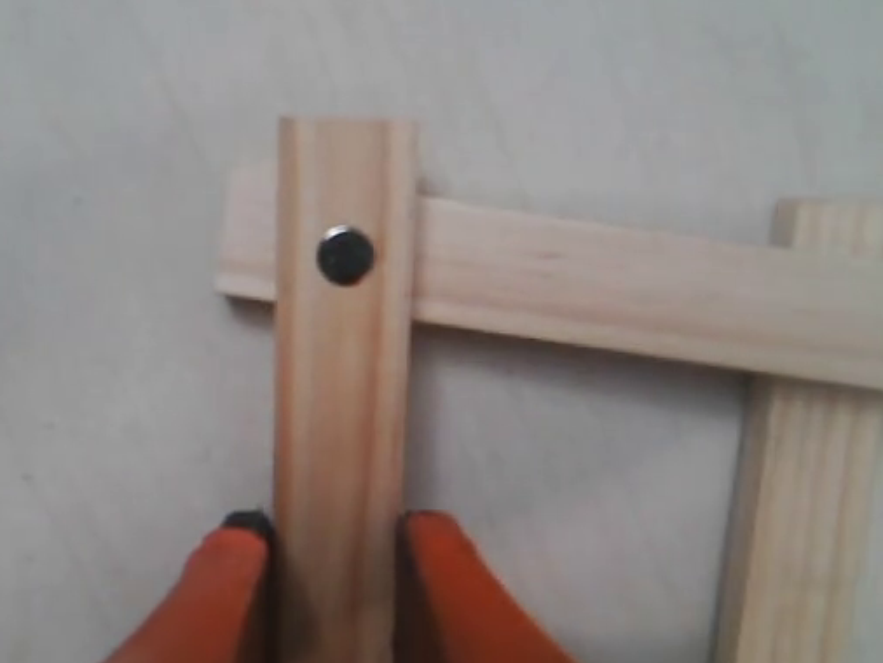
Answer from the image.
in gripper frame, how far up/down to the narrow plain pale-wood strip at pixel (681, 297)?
3.7 centimeters up
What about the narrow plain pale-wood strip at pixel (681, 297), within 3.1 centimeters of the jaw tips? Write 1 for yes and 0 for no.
0
